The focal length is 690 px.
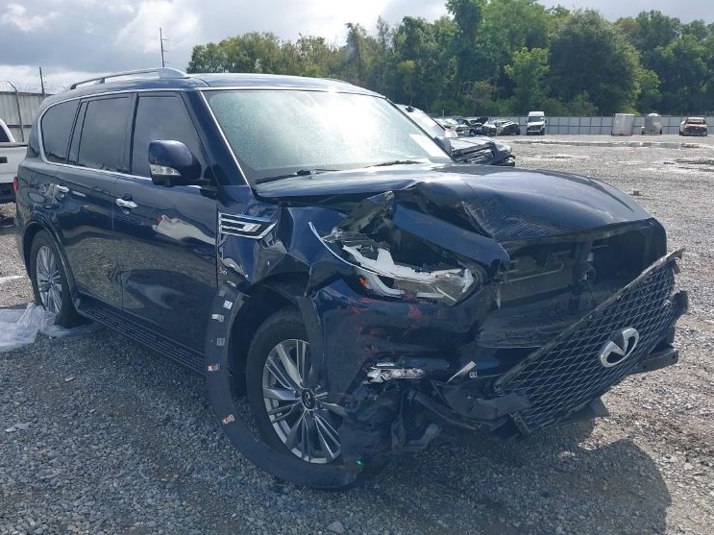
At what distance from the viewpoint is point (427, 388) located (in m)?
2.82

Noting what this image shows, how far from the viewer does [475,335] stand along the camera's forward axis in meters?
2.84

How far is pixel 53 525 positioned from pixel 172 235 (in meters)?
1.67

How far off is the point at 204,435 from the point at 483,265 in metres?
2.09

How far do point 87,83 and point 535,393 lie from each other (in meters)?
4.55

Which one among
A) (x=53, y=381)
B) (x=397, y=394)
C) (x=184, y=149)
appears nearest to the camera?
(x=397, y=394)

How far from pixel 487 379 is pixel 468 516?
0.75m

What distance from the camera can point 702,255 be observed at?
27.8ft

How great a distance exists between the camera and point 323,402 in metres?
3.06

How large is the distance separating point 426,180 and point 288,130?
140 centimetres

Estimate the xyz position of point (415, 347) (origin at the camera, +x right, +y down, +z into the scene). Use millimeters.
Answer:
(238, 324, 2794)

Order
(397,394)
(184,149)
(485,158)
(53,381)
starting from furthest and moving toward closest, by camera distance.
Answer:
(485,158) → (53,381) → (184,149) → (397,394)

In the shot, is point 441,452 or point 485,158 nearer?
point 441,452

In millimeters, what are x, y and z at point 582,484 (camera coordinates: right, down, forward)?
(1114, 1072, 3412)

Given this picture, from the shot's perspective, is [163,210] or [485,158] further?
[485,158]

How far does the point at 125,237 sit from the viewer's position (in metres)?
4.48

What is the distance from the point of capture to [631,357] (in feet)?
10.8

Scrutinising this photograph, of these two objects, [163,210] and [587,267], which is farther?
[163,210]

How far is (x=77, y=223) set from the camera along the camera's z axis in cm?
507

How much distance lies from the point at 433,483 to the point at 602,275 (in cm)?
134

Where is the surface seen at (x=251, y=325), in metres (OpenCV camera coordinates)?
(-0.55, 0.30, 3.55)

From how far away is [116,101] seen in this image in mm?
4855

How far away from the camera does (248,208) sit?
3.48 m
